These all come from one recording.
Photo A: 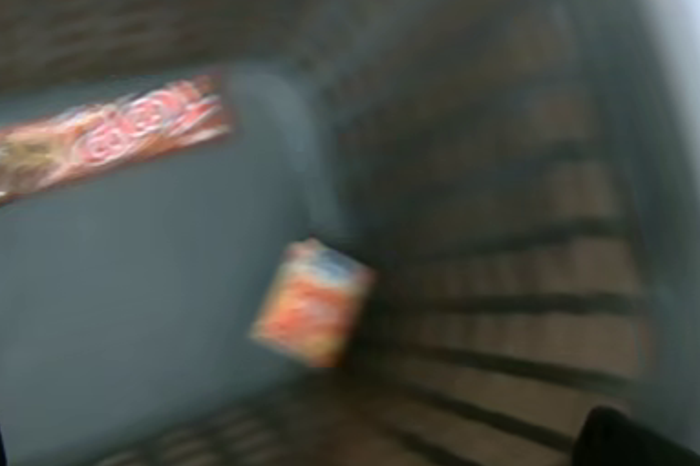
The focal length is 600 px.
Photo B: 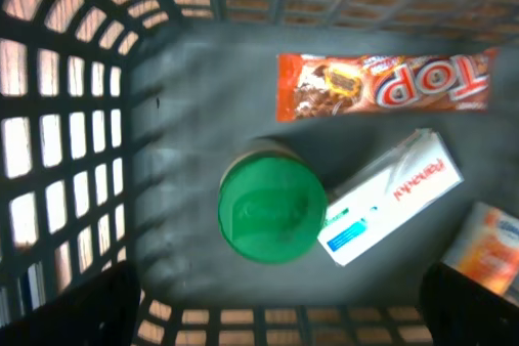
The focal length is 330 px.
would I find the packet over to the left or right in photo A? Left
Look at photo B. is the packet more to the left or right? Right
